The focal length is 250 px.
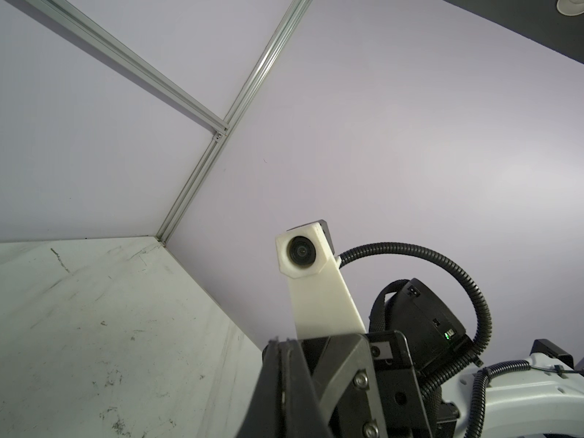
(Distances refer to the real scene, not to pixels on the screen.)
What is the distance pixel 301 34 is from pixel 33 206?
2.461 ft

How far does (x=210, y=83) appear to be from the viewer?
616mm

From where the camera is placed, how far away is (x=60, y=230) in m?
0.528

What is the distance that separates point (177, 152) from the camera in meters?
0.675

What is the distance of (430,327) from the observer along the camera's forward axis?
20.2 cm

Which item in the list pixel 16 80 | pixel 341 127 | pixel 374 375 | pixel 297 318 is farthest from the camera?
pixel 341 127

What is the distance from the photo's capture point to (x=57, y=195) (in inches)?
19.00

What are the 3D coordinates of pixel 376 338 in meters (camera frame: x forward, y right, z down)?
(0.162, 0.055, 0.073)

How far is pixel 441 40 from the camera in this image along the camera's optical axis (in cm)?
61.0

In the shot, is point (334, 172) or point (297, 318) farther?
point (334, 172)

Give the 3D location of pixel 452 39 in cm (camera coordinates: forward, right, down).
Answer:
(60.3, 39.0, -40.9)

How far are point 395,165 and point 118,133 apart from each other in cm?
64.8

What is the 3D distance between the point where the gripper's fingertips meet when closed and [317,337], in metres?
0.080

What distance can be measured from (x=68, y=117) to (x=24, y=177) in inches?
4.95

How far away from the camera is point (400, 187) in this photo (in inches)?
24.94

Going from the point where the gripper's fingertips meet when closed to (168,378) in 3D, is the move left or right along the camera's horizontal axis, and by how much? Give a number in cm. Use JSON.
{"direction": "left", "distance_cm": 21.7}

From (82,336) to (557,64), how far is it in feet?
3.475

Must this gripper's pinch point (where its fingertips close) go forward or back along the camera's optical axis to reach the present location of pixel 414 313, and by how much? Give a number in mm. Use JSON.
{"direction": "forward", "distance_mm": 116}

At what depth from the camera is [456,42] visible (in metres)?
0.600

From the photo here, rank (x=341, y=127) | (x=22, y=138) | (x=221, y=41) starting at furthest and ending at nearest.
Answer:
(x=341, y=127), (x=221, y=41), (x=22, y=138)

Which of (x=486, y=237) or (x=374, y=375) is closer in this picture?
(x=374, y=375)

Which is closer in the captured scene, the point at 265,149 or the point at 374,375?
the point at 374,375

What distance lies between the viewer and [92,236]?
605 millimetres

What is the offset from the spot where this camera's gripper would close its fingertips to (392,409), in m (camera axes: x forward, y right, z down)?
(0.051, 0.061, 0.054)

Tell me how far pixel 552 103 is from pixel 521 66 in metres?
0.103

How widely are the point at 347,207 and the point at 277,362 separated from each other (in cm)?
61.2

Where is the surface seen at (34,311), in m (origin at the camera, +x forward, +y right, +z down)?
(0.378, -0.406, 0.137)
